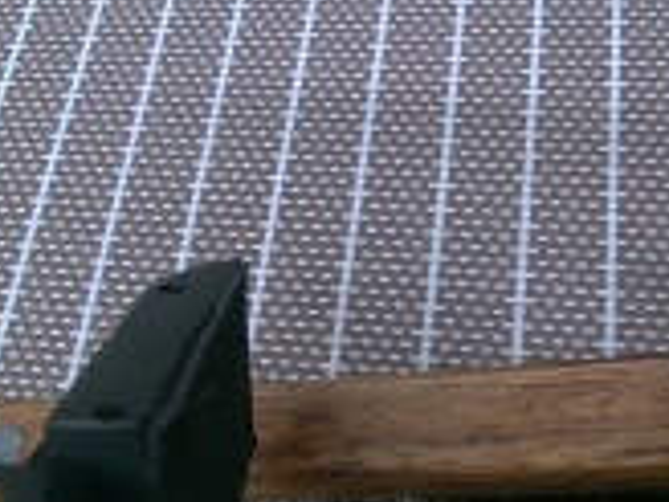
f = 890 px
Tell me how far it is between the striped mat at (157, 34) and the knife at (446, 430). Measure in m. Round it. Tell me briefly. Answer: Looks like 0.09 m.
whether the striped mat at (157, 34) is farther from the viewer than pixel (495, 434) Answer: yes
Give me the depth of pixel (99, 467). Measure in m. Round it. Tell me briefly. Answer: Looks like 0.07 m.
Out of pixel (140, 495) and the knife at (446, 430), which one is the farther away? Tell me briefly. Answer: The knife at (446, 430), I'd say.
